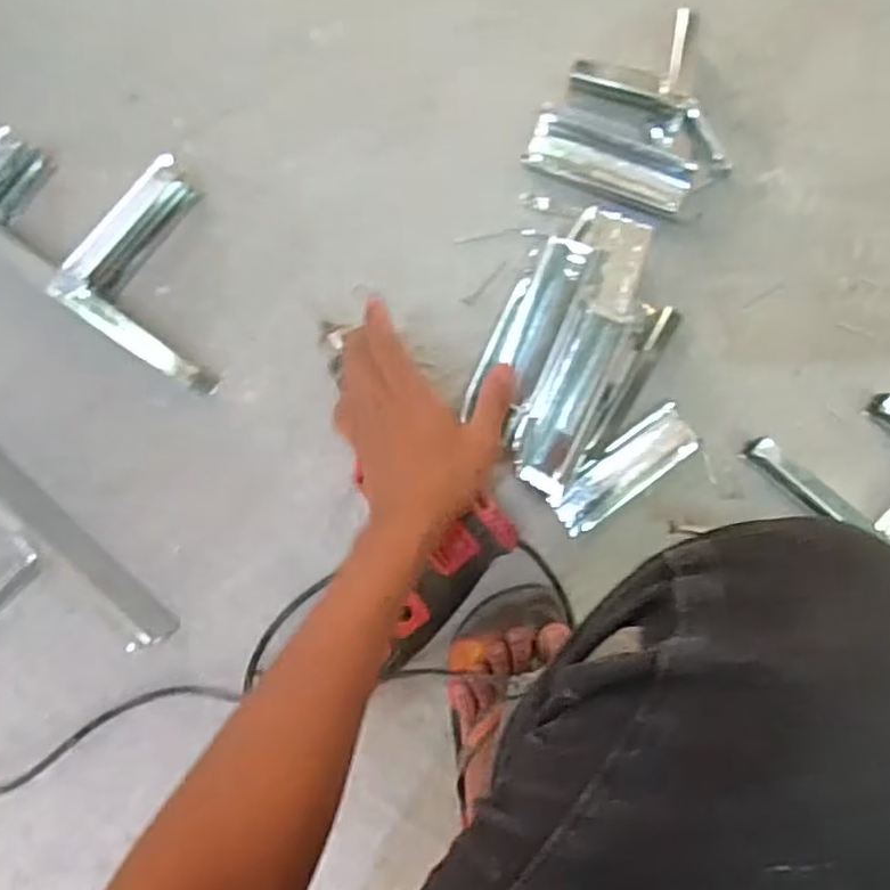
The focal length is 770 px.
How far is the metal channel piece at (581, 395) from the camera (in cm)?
62.2
